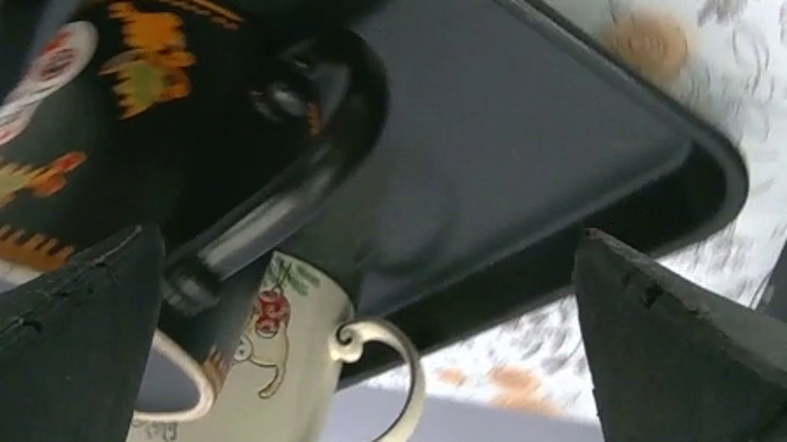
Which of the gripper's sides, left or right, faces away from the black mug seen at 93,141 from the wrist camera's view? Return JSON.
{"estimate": "right"}
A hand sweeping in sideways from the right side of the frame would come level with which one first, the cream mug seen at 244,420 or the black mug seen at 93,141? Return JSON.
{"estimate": "the cream mug"}
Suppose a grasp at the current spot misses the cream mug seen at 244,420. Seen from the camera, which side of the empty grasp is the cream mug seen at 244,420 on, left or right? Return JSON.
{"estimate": "left"}
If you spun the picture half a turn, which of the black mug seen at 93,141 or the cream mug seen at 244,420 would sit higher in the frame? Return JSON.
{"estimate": "the cream mug"}
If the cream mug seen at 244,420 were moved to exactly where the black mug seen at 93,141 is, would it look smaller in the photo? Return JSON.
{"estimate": "no"}
